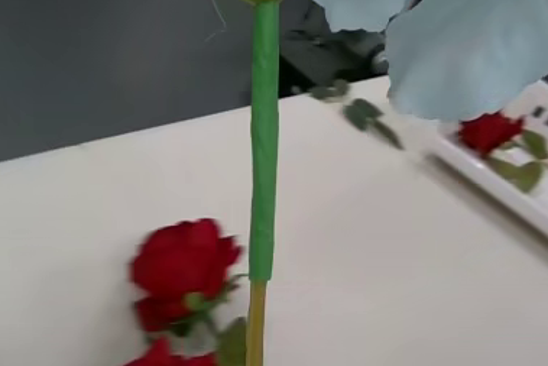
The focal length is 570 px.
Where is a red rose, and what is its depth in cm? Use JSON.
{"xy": [489, 133], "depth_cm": 80.3}
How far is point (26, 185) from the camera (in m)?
0.482
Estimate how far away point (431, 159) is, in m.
0.799
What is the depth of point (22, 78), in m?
2.089
